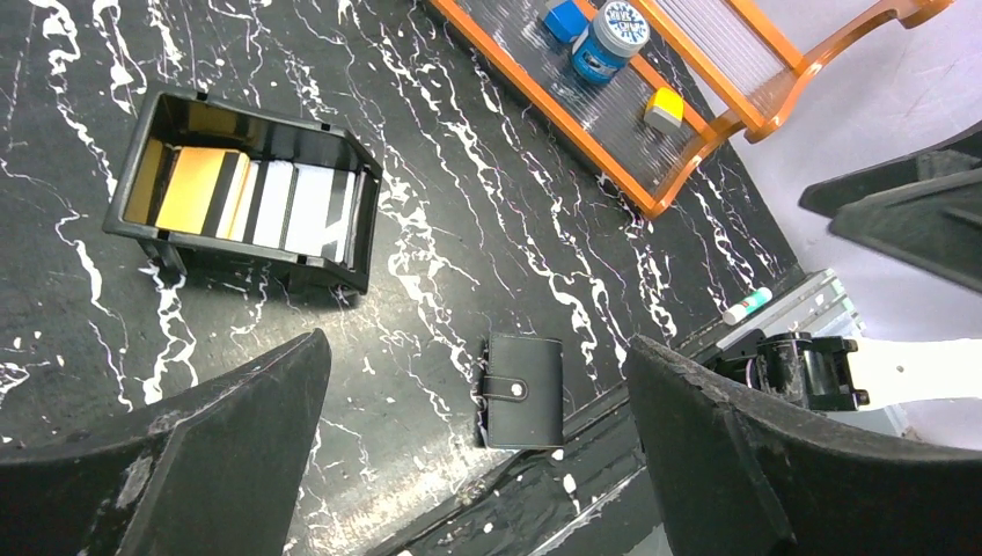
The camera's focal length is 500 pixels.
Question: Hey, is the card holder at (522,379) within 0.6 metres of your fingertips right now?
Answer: yes

